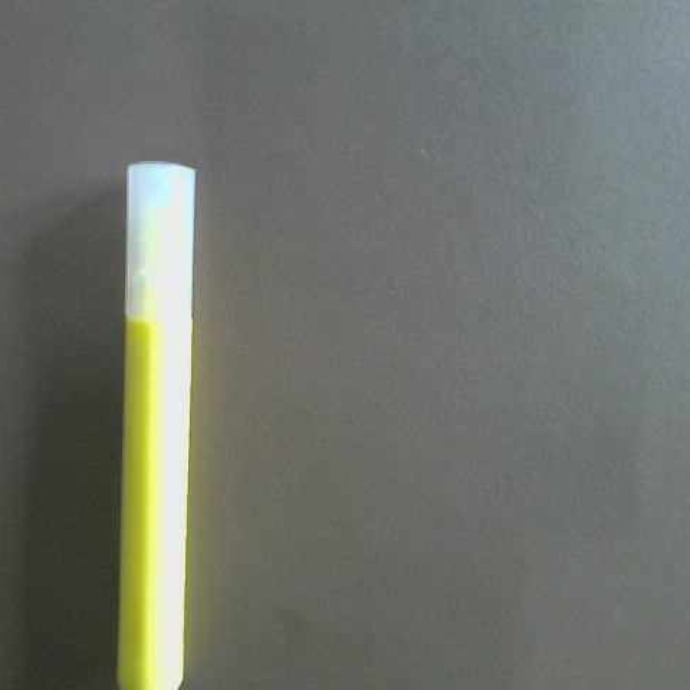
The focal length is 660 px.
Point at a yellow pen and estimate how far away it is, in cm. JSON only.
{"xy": [161, 187], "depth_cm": 15.2}
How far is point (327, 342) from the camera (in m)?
0.17
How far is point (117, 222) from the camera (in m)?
0.16
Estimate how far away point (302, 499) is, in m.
0.17
